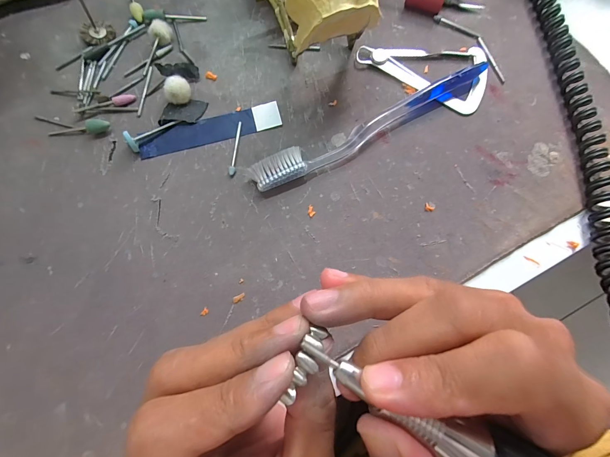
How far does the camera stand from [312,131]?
0.219m

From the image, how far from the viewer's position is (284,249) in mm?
195

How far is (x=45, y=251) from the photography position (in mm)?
196

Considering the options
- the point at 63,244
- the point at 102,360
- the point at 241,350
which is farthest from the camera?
the point at 63,244

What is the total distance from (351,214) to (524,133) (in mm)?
142

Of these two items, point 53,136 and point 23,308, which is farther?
point 53,136

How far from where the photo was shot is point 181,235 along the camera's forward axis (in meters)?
0.198

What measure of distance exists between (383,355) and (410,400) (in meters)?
0.016

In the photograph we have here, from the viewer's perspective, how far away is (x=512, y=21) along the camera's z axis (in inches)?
9.71

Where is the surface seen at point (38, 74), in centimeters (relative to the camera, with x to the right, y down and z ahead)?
(-20.7, -12.0, 23.2)

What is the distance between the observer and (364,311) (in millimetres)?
106

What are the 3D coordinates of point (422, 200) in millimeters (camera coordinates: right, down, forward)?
(79, -19, 203)

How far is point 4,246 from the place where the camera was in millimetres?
196

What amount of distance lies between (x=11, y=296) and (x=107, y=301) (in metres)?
0.060

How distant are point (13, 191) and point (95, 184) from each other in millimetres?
55

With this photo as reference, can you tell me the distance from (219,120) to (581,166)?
25.6 centimetres

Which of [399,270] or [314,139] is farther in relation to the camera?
[314,139]

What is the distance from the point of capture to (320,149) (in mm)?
215

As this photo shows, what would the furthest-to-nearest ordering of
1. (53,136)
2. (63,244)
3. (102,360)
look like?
(53,136)
(63,244)
(102,360)

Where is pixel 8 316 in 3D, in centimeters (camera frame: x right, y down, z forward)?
(-18.2, 5.4, 18.3)

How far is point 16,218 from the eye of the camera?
0.659 ft

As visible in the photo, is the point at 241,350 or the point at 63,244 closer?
the point at 241,350

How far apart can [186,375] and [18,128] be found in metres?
0.244
